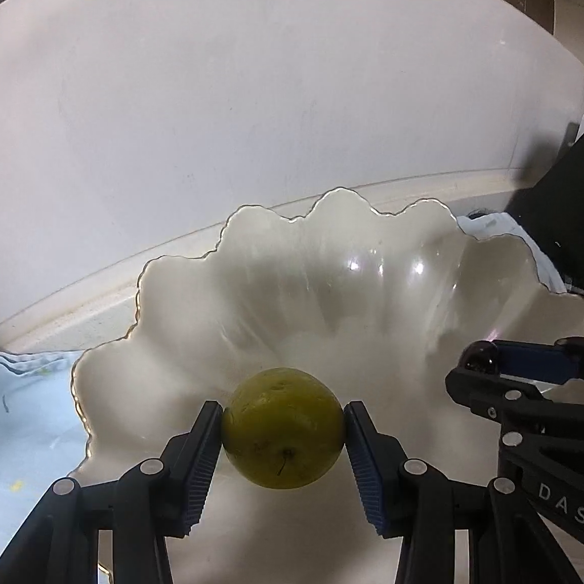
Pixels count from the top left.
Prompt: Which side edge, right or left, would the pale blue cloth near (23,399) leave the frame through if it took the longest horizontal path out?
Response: right

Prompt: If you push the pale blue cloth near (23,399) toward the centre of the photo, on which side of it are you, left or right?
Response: left

